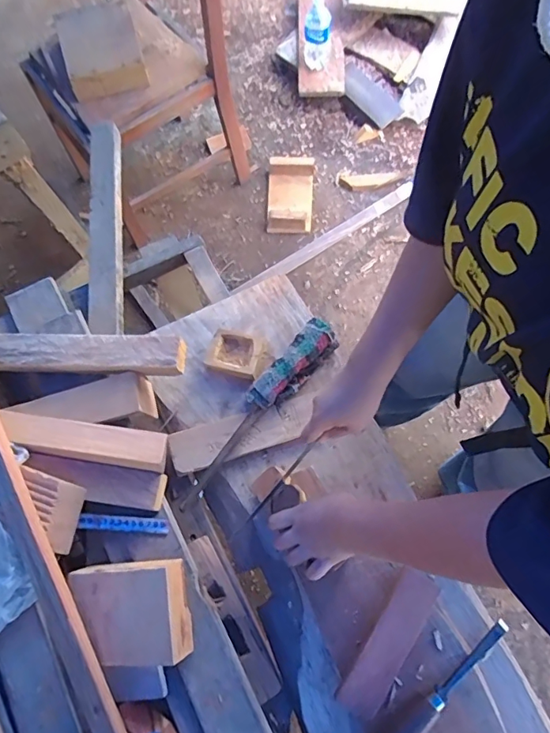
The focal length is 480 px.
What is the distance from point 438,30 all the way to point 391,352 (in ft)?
6.231

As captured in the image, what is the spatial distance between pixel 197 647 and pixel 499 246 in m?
0.579

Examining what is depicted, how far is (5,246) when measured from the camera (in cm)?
169.4

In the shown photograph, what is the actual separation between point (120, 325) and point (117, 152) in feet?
1.174

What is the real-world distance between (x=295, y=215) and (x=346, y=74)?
2.195 ft

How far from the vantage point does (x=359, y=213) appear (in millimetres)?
1697

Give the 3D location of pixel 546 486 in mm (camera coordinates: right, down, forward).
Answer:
(190, 84, 335)

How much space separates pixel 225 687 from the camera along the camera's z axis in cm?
58.7

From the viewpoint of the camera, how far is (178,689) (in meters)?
0.583

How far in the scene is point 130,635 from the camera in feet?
1.870

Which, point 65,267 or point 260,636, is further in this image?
point 65,267

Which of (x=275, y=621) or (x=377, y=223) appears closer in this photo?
(x=275, y=621)

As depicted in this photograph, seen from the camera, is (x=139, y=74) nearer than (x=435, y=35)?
Yes

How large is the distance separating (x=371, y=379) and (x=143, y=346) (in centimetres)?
33.5

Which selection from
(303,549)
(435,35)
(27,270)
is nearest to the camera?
(303,549)

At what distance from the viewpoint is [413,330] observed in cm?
53.7

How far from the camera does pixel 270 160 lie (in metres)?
1.718

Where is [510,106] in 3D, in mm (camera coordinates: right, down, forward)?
(139, -154, 285)

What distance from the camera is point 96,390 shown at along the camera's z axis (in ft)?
2.273

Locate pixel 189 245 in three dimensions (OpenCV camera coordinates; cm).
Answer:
(-15.9, -22.4, 89.2)

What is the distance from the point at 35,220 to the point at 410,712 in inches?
66.92

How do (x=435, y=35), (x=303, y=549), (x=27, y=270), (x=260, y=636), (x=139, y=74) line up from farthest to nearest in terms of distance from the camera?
(x=435, y=35) → (x=27, y=270) → (x=139, y=74) → (x=260, y=636) → (x=303, y=549)

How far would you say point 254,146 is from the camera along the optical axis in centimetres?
180.9
